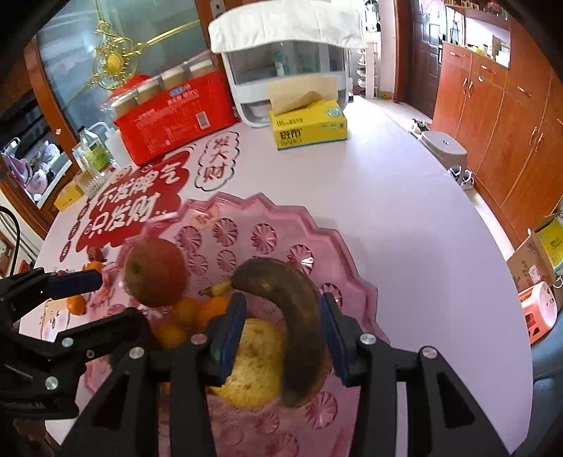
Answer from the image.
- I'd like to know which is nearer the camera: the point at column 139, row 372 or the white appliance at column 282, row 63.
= point at column 139, row 372
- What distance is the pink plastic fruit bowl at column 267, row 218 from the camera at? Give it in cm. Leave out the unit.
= 19.5
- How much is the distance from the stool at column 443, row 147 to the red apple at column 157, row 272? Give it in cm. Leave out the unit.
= 130.5
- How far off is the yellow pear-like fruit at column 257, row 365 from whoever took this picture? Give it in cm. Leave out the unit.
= 11.8
